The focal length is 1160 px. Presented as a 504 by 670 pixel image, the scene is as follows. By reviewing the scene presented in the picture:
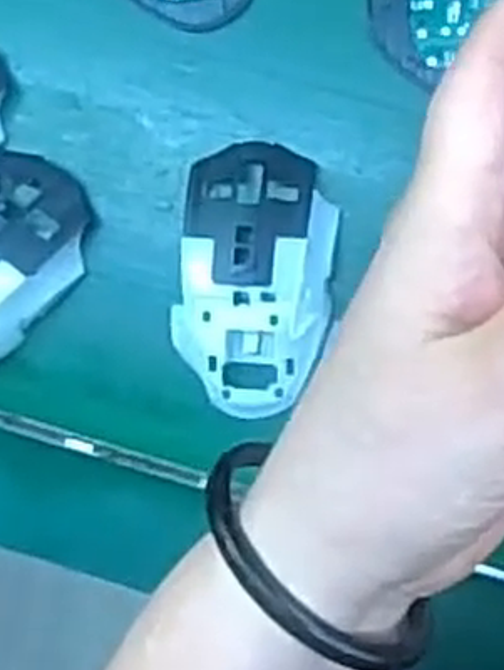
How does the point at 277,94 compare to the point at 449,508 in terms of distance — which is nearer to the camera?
the point at 449,508

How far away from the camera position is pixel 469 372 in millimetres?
230

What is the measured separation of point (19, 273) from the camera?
0.50 metres

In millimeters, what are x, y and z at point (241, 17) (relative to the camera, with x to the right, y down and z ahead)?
(-5, -144, 516)

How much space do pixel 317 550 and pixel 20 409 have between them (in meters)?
0.32

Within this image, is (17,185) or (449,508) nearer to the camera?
(449,508)

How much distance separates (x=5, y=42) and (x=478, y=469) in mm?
373

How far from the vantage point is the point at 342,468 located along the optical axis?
0.25 m

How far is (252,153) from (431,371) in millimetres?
286

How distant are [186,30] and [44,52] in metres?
0.07

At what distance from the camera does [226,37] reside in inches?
20.37

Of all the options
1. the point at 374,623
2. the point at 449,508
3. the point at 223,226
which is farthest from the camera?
the point at 223,226

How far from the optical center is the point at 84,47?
1.722ft

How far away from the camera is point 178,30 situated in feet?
1.70

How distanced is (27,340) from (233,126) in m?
0.13

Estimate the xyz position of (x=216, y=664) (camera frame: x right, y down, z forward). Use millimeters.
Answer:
(-7, 68, 261)

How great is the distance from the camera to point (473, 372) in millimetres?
230

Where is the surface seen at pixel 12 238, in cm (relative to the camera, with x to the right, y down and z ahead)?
(-10.2, -4.2, 50.5)

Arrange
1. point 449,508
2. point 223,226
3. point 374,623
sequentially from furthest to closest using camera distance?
1. point 223,226
2. point 374,623
3. point 449,508

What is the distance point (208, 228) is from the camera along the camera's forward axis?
48.8 cm

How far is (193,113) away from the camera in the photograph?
52.2 cm

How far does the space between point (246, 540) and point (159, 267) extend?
28.4 centimetres
